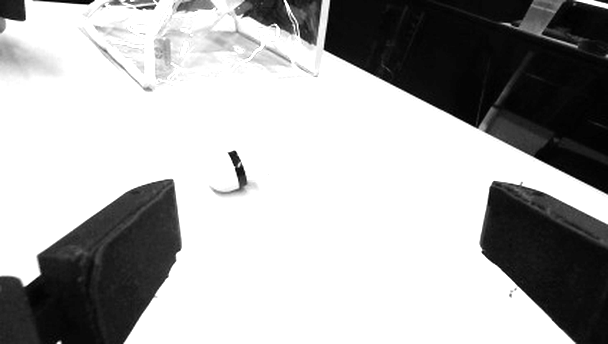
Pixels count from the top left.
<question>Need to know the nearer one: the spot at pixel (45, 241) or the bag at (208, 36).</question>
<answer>The spot at pixel (45, 241)</answer>
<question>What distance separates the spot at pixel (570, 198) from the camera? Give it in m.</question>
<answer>About 0.344 m</answer>
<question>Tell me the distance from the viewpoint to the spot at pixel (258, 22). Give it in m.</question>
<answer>About 0.480 m</answer>
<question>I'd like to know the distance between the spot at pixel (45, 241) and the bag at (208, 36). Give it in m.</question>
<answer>About 0.399 m</answer>
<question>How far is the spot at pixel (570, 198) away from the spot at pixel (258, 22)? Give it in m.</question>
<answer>About 0.469 m</answer>
